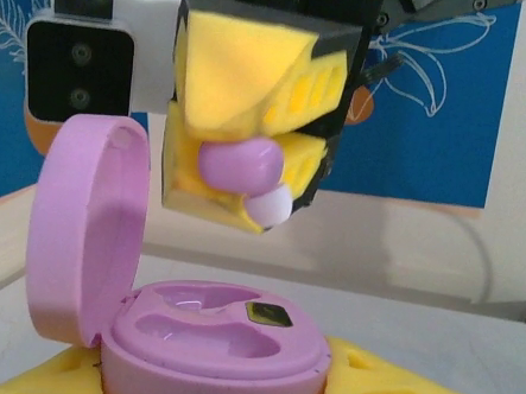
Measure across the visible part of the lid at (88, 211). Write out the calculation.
Actual size ≈ 3.5 cm
Endpoints: (70, 342), (102, 116)
Apparent size = sqrt((102 - 70)^2 + (342 - 116)^2) = 228 px
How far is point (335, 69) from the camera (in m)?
0.136
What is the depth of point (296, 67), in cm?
11.4
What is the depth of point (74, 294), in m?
0.064
